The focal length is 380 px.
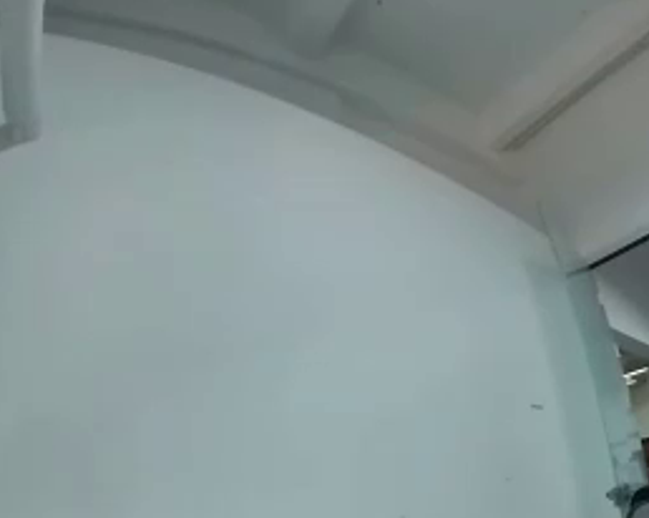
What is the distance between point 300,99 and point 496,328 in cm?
128.3

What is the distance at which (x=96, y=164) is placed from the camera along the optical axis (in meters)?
0.951

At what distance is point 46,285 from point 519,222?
1888 millimetres

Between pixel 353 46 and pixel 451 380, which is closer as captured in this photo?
pixel 451 380

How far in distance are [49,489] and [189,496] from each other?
0.892 feet

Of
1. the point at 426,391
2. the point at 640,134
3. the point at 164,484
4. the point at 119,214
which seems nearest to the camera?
the point at 164,484

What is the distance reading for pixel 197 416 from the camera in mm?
737

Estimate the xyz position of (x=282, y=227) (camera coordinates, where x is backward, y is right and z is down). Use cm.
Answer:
(-109.7, -11.6, -8.9)

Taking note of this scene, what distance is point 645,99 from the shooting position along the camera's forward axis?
1.632 meters

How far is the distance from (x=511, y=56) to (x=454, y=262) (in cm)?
144.5

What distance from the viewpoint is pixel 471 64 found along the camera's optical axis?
6.775ft

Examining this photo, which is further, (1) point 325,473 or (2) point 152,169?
(2) point 152,169

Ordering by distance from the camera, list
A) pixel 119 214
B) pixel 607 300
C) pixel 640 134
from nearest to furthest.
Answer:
pixel 119 214, pixel 640 134, pixel 607 300

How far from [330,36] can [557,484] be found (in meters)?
2.267

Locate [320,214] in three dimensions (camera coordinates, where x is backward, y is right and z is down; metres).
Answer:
(-1.188, -0.012, -0.134)

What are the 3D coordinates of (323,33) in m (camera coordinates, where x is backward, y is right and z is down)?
(-1.897, -0.026, -1.138)

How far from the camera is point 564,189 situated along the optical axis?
1993mm

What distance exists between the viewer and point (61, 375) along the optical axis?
66.7cm

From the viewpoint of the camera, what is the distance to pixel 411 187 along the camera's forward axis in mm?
1484

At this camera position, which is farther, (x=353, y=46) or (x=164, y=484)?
(x=353, y=46)

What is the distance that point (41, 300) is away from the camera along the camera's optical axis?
2.384ft

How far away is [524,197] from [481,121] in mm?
553

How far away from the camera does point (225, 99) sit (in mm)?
1279
